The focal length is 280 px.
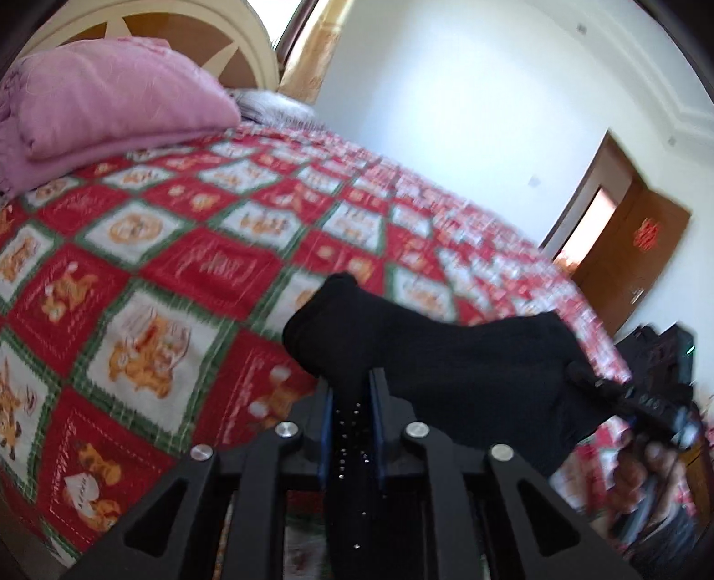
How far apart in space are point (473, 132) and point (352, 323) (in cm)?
242.7

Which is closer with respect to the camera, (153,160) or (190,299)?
(190,299)

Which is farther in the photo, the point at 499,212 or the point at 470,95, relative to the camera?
the point at 499,212

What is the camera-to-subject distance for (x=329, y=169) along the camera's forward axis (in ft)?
2.065

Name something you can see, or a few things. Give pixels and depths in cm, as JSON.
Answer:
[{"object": "bedspread", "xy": [176, 269], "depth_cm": 17.6}]

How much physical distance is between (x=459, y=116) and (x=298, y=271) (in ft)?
7.639

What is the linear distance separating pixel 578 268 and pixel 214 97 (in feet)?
11.494

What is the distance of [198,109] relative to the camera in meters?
0.387

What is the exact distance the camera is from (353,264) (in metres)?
0.310

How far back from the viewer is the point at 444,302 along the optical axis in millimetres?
344

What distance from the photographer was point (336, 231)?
1.185 feet

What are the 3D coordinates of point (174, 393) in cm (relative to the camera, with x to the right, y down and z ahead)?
(-9.8, 5.4, 11.8)

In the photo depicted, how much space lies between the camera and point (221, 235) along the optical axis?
0.764 feet

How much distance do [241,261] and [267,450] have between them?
0.185 meters

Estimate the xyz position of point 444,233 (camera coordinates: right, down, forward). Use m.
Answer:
(0.189, -0.122, 0.572)

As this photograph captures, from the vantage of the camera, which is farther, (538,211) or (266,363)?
(538,211)

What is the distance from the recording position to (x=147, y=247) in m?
0.175

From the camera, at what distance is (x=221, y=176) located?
334mm
